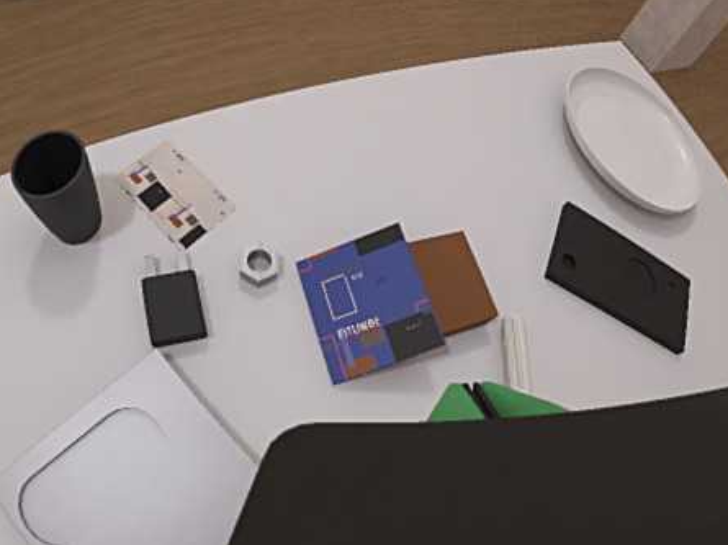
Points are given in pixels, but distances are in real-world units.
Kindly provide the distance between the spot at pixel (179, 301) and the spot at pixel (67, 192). 9.8 centimeters
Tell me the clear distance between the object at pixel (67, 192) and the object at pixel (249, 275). 10.5 centimeters
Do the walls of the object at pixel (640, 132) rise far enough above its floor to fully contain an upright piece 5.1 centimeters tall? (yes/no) no
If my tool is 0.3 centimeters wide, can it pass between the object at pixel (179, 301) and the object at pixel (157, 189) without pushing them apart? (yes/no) yes
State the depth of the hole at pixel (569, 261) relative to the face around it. 0.7 centimeters
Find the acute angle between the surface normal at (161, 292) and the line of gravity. 0°
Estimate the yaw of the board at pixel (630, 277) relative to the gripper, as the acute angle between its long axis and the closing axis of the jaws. 26°
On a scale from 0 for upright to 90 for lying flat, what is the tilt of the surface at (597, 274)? 90°
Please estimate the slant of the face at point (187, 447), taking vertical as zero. 90°
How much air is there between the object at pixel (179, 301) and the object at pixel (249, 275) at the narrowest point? 2.9 centimeters
